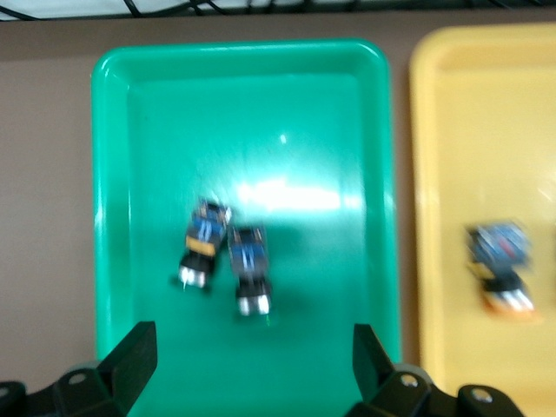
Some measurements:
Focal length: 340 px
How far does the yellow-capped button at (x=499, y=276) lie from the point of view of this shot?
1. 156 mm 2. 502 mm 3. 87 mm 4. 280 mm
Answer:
4
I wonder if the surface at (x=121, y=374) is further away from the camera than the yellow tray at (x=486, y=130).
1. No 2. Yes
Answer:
1
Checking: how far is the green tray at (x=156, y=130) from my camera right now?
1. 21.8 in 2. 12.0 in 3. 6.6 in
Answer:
2
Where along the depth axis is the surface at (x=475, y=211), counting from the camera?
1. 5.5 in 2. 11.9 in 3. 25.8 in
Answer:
2
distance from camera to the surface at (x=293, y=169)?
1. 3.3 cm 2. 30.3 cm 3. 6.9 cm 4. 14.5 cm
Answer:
2
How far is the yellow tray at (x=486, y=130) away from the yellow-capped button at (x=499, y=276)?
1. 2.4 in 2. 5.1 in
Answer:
2
